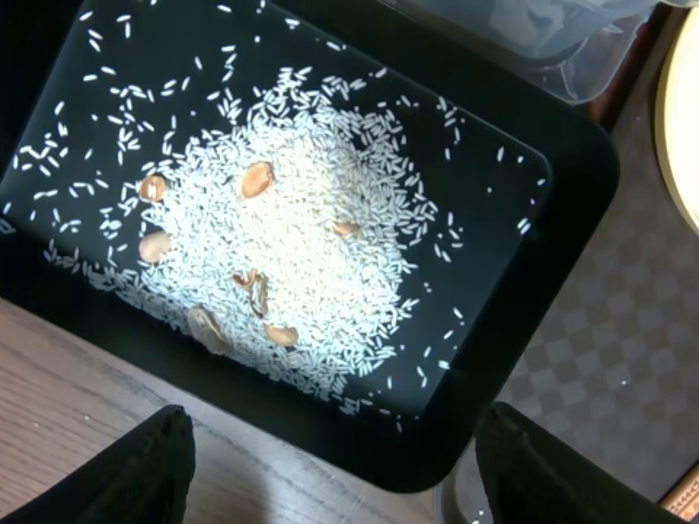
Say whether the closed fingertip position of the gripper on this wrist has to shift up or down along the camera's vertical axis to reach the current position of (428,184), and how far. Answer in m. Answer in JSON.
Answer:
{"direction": "up", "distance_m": 0.074}

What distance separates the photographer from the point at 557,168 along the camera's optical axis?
24.2cm

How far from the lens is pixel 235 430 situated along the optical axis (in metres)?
0.26

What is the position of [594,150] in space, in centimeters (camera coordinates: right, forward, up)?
(10.8, 21.2, 4.9)

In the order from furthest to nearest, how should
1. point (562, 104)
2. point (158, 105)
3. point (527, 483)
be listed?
point (158, 105) > point (562, 104) > point (527, 483)

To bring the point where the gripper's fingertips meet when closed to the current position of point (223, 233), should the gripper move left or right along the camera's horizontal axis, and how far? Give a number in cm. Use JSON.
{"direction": "left", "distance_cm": 6.0}

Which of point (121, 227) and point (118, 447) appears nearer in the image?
point (118, 447)

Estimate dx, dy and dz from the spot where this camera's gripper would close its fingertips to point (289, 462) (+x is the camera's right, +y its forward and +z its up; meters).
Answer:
(-0.029, 0.165, -0.077)

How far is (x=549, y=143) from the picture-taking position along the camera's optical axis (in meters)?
0.23

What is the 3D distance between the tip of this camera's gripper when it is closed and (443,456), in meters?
0.15

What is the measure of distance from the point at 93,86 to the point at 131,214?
0.07m

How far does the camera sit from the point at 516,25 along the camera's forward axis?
0.741 ft

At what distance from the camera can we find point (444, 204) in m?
0.24

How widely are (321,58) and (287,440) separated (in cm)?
18.3

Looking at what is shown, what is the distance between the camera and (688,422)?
0.852 feet

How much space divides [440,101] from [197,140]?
124mm

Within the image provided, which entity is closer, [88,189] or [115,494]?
[115,494]

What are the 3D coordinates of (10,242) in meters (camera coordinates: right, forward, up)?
(-0.175, 0.236, 0.010)

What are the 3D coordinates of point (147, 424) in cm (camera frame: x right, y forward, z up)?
(-3.6, 8.2, -2.9)

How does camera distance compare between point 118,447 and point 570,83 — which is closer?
point 118,447

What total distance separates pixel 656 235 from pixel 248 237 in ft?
0.69

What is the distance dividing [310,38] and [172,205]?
0.356 feet

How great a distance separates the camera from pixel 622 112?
24.2 cm

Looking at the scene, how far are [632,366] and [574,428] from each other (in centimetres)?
4.5

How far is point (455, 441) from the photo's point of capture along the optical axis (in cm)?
22.7

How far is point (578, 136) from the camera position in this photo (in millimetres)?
215

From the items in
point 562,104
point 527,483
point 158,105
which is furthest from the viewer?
point 158,105
